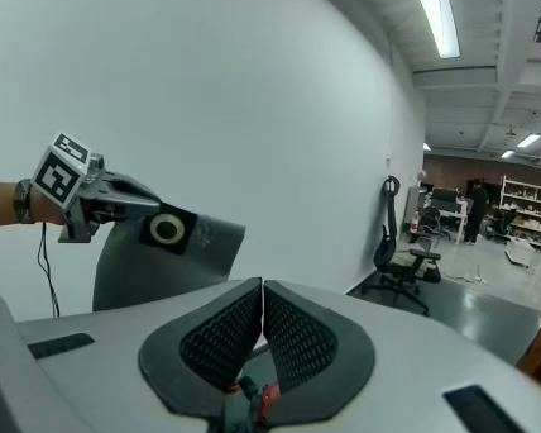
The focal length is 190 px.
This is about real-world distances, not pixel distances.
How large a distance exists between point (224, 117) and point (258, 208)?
15.01 inches

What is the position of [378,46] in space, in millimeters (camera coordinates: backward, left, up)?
(-1077, -923, 1358)

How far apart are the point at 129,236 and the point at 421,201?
3266 mm

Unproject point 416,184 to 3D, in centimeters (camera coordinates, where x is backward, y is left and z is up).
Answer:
(-235.5, -211.0, 39.8)

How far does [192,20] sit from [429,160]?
7.602m

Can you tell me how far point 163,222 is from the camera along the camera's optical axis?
295 millimetres

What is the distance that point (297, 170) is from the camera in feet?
2.820

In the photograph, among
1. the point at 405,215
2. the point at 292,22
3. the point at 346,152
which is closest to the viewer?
the point at 292,22

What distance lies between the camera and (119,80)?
1.163 ft

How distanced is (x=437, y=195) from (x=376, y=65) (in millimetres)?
4295

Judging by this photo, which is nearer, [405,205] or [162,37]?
[162,37]

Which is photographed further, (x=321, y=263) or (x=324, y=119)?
(x=321, y=263)

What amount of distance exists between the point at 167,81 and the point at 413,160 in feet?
9.335

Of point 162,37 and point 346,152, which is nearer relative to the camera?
point 162,37

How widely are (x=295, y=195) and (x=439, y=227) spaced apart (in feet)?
8.858

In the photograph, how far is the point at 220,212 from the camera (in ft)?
2.241

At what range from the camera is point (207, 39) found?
17.67 inches

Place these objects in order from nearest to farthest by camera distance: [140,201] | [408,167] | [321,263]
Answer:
[140,201] < [321,263] < [408,167]

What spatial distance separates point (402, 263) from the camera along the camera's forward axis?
53.76 inches

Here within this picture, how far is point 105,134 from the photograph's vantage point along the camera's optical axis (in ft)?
1.266

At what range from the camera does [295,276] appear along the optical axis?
1.076 m

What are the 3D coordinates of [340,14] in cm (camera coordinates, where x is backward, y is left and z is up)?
(-75.3, -46.0, 122.2)

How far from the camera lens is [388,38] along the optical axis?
1171mm
